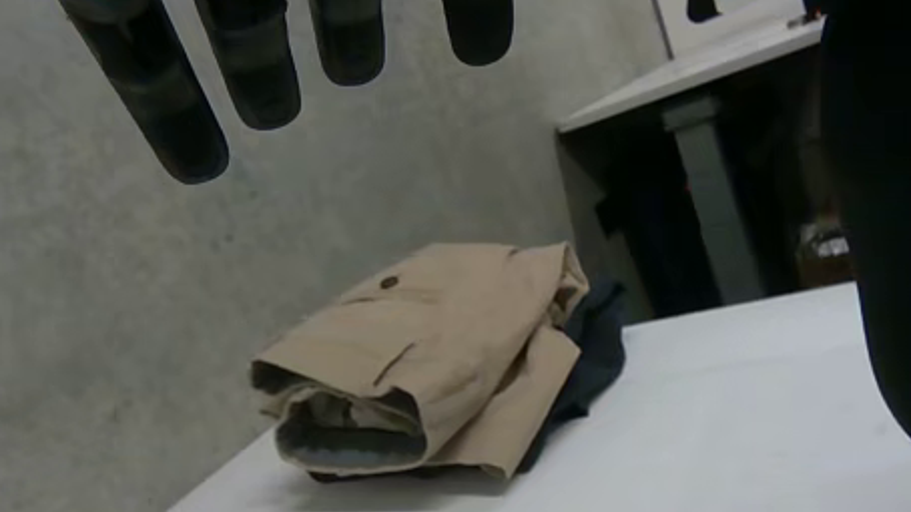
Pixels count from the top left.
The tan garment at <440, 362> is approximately 9.3 inches in width.
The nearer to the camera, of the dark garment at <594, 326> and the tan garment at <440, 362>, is the tan garment.
